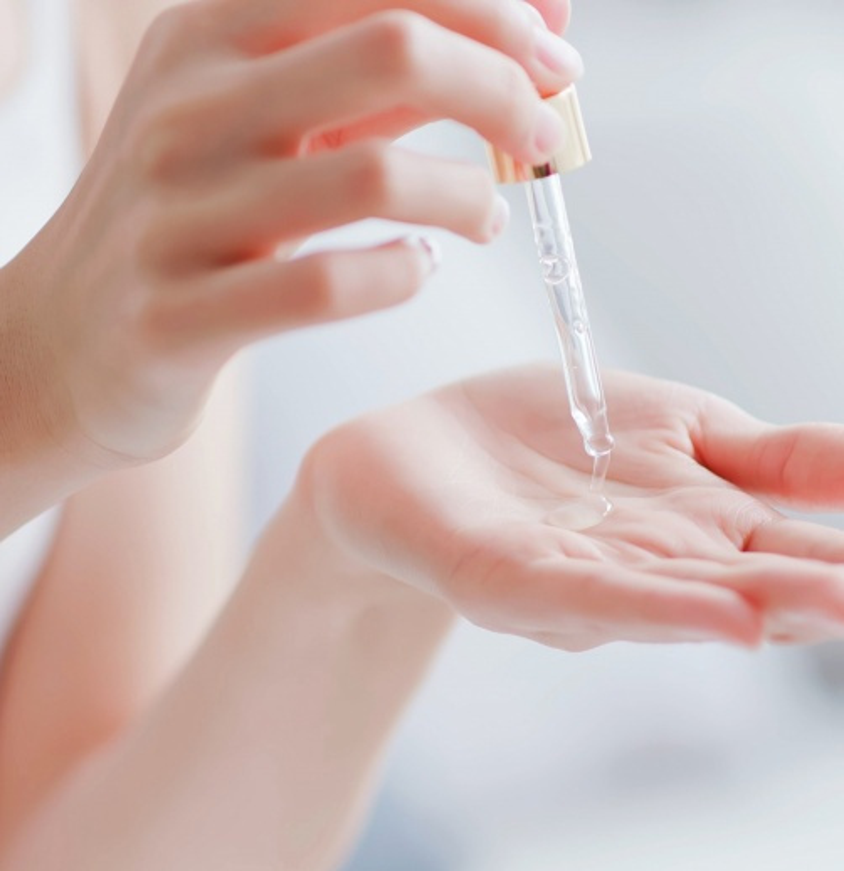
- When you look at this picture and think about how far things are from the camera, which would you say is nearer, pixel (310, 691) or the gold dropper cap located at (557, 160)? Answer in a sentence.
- Comparing pixel (310, 691) and the gold dropper cap located at (557, 160), the smaller distance from the camera belongs to the gold dropper cap located at (557, 160).
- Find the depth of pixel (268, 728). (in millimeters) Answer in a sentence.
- In camera coordinates, pixel (268, 728) has a depth of 655 millimeters.
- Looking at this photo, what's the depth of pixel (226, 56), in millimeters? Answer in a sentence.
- Pixel (226, 56) appears at a camera distance of 467 millimeters.
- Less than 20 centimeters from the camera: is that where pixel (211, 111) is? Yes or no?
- no
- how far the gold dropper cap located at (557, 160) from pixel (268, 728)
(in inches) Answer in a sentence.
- The direct distance between the gold dropper cap located at (557, 160) and pixel (268, 728) works out to 9.3 inches.
